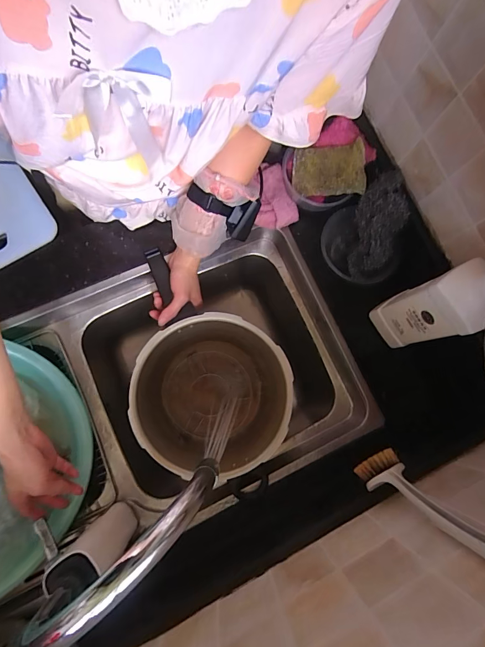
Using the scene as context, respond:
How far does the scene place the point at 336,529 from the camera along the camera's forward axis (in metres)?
0.480

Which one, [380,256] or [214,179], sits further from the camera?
[380,256]

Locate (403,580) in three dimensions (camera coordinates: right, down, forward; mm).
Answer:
(158, 252, 348)

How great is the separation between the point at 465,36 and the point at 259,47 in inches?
11.93

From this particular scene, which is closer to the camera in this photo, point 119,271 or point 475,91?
point 475,91

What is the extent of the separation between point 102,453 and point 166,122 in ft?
1.684

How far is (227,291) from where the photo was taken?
0.835 metres

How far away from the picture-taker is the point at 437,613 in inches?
11.76

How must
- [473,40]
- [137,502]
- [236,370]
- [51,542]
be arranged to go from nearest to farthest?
[473,40], [51,542], [137,502], [236,370]

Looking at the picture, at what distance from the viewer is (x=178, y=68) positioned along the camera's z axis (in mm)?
270

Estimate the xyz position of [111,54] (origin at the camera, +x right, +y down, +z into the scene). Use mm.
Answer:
(-95, -195, 258)

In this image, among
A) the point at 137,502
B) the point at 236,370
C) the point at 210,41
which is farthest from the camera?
the point at 236,370

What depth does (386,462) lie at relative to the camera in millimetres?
469

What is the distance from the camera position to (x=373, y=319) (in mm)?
623

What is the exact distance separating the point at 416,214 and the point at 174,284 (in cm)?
40.5

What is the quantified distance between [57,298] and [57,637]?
46.7 cm

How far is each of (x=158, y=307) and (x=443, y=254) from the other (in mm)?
469

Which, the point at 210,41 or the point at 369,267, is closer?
the point at 210,41

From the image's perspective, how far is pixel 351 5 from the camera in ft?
0.779

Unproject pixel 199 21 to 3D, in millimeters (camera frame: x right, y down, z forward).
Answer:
(-28, -192, 225)

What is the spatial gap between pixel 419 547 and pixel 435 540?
0.017m

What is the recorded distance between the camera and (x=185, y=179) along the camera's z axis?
0.420 metres

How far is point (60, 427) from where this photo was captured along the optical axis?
596 mm
